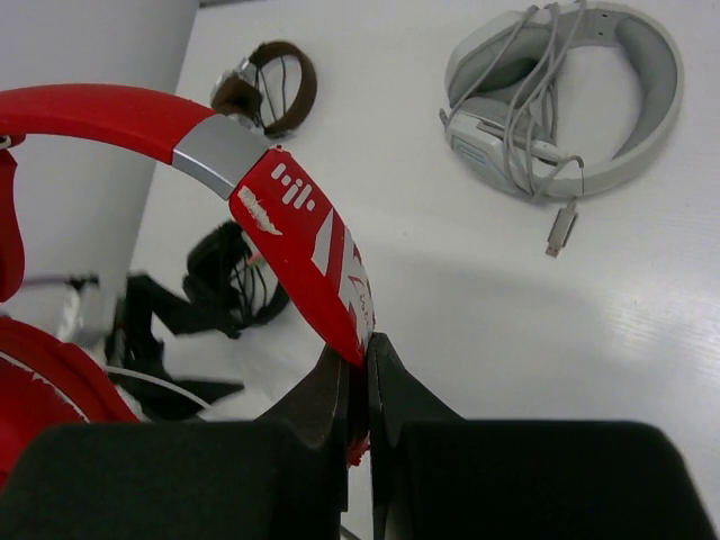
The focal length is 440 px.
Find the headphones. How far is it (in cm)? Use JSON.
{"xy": [501, 72], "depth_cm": 41.3}
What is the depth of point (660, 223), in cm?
39.5
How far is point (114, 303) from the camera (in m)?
0.423
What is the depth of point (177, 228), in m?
0.805
